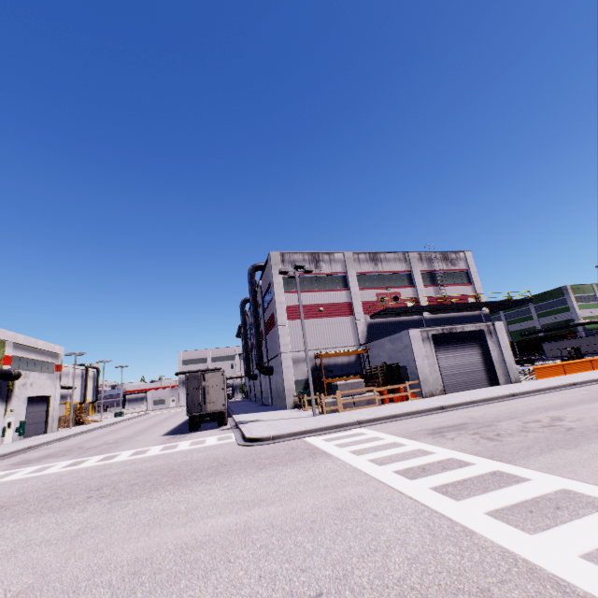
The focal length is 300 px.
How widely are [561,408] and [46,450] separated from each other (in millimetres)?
30822

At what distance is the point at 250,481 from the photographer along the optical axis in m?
8.17

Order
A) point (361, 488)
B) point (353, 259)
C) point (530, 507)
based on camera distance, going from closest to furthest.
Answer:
point (530, 507) < point (361, 488) < point (353, 259)

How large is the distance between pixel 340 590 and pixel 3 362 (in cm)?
4008

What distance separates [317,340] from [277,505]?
2245 cm

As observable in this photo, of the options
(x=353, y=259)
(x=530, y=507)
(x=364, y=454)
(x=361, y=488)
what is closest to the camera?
(x=530, y=507)

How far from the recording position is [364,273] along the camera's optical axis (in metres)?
32.2

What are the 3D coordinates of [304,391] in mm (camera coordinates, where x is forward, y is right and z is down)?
(25703, 442, 7912)

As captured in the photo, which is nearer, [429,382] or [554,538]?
[554,538]

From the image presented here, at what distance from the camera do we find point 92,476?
11.2 meters

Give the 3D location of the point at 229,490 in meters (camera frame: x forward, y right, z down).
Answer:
(7.71, -1.79, 4.93)

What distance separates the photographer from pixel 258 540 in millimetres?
4980

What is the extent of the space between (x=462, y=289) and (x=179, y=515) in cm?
3619

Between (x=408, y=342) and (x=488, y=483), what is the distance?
1648cm

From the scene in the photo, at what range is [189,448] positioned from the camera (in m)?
14.5

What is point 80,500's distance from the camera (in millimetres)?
8477

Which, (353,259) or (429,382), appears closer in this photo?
(429,382)

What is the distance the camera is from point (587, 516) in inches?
175

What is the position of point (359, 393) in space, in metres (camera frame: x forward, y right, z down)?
(19.91, 4.01, 6.31)

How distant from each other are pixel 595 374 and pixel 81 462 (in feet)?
110

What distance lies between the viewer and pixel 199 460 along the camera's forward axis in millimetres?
11703

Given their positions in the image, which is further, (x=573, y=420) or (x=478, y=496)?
(x=573, y=420)

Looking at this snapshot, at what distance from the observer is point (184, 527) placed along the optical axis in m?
5.84
